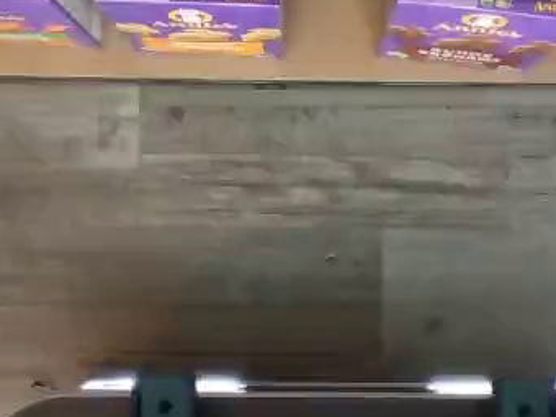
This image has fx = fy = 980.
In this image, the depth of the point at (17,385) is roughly 99cm.
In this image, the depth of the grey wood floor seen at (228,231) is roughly 99cm.
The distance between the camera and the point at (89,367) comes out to 99cm.
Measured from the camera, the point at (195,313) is 99cm away.
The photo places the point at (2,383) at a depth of 99cm.
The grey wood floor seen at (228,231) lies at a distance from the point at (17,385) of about 26cm.
